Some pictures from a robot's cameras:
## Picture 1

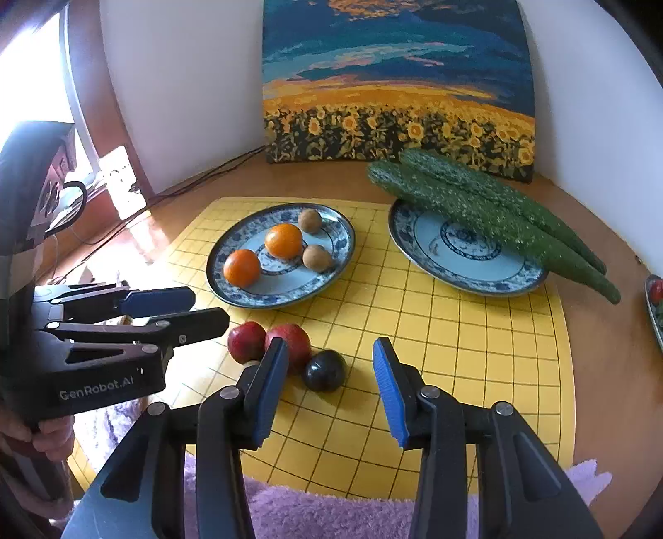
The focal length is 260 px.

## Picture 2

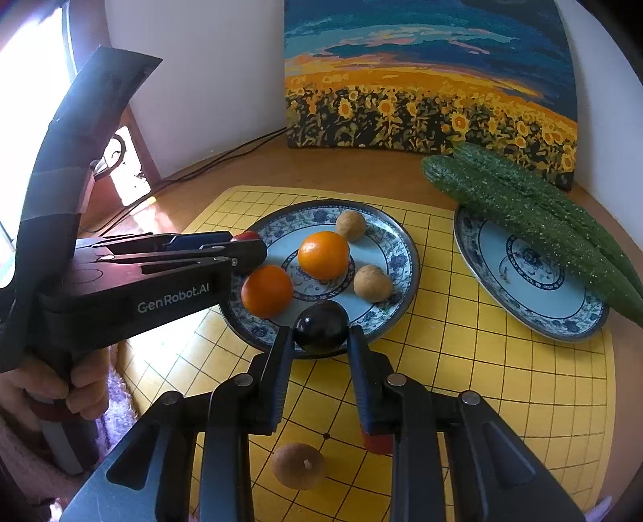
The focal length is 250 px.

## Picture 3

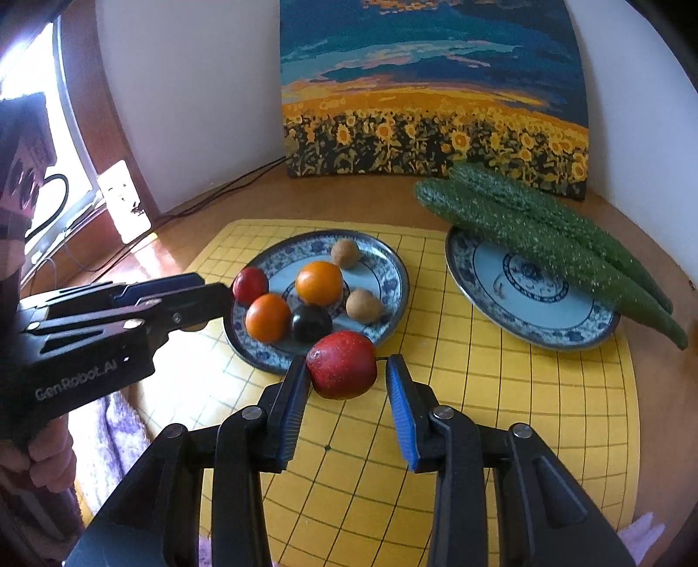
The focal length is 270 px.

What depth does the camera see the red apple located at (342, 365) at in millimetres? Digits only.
104

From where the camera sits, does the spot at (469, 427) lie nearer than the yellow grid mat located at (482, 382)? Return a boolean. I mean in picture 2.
True

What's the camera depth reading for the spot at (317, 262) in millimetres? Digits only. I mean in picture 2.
159

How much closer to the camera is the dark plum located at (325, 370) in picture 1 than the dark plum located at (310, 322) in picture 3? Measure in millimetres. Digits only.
28

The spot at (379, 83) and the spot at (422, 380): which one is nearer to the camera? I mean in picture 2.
spot at (422, 380)

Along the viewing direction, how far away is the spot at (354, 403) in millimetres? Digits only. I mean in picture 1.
147

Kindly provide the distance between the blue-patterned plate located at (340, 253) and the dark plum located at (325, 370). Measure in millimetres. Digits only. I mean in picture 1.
119

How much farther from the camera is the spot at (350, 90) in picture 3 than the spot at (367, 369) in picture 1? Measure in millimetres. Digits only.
153

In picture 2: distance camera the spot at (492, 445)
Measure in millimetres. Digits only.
44

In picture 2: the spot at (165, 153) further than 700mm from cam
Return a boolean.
False

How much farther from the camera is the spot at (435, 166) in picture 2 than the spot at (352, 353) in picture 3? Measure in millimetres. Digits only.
78

